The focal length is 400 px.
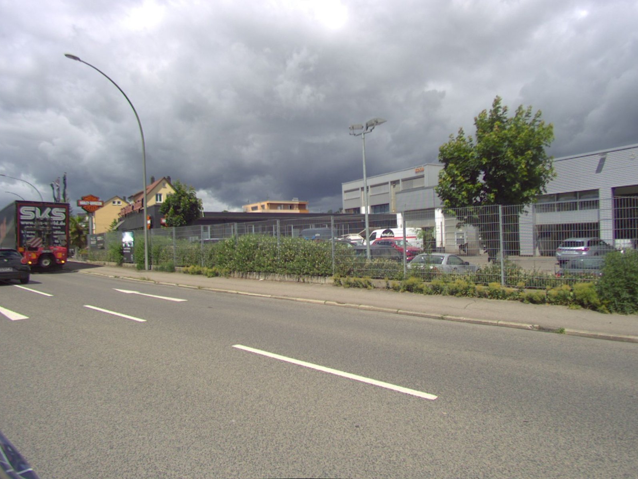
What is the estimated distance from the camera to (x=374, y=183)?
66390 mm

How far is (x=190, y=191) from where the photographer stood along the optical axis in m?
23.8

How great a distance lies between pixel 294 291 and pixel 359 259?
2160mm

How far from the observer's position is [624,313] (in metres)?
7.55

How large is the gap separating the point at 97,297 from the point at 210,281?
441cm

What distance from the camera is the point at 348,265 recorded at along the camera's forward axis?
40.7 ft

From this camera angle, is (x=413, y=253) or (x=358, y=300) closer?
(x=358, y=300)

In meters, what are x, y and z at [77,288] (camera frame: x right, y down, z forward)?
(-8.79, 1.72, 14.21)

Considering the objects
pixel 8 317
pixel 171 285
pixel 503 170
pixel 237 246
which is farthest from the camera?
pixel 237 246

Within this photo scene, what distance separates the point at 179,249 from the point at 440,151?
1285cm

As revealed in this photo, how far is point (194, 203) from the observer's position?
23587mm

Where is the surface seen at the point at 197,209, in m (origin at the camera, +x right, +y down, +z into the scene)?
(-7.50, -1.80, 24.34)

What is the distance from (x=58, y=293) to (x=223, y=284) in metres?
5.11

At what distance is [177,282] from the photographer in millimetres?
15351

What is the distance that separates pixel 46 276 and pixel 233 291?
14.2 meters

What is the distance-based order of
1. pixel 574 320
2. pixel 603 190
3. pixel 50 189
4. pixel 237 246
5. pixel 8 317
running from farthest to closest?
pixel 50 189
pixel 603 190
pixel 237 246
pixel 8 317
pixel 574 320

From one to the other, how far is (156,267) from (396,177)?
155 ft

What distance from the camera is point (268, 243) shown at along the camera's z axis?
14.7 meters

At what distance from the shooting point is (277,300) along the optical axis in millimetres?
10626

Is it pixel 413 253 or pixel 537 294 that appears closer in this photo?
pixel 537 294

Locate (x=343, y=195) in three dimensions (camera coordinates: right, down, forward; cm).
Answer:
(452, -789, 7378)

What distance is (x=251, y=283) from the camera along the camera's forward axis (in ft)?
46.3

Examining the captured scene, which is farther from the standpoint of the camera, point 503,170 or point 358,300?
point 503,170
